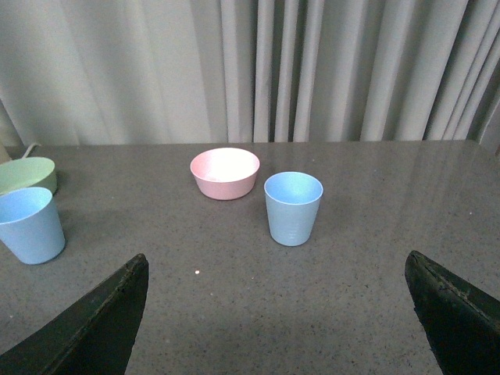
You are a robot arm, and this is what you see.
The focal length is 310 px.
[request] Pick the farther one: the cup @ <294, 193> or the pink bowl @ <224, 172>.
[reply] From the camera's viewpoint, the farther of the cup @ <294, 193> and the pink bowl @ <224, 172> is the pink bowl.
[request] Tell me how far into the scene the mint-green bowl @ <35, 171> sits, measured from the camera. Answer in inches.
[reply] The depth at the mint-green bowl @ <35, 171> is 22.5 inches.
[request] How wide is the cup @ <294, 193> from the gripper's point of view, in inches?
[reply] In reality, the cup @ <294, 193> is 2.5 inches wide.
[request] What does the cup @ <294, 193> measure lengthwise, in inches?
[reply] The estimated length of the cup @ <294, 193> is 4.0 inches.
